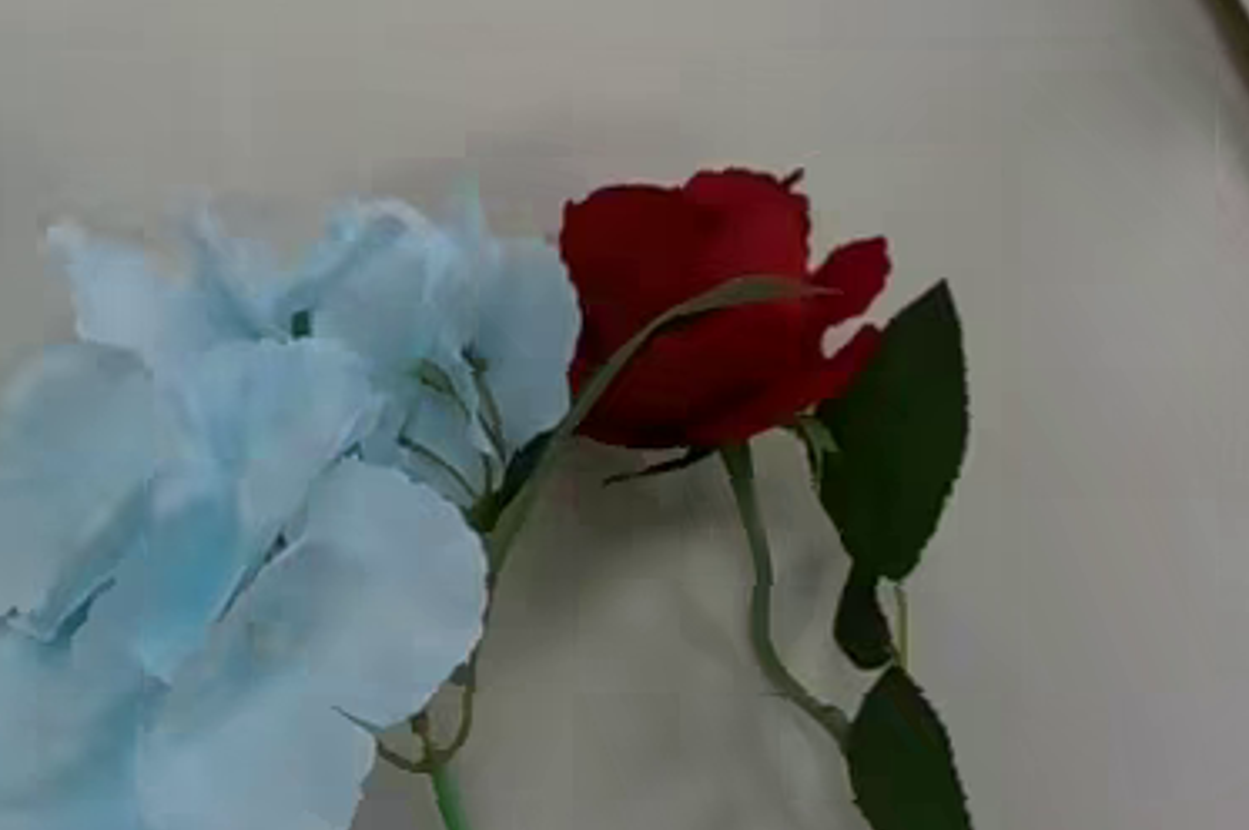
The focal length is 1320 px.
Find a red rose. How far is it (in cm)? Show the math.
Position in the image: (627, 259)
Opposite edges: (719, 171), (741, 441)
Size in pixels = sqrt((741 - 719)**2 + (441 - 171)**2) = 271 px
Real size ~ 6.5 cm
Distance = focal length * real size / size in pixels = 1320 * 6.5 / 271 = 31.7 cm
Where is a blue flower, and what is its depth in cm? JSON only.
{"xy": [175, 610], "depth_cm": 21.0}
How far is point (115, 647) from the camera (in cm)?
21.0
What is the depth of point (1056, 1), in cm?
52.0
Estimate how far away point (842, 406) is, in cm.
31.3
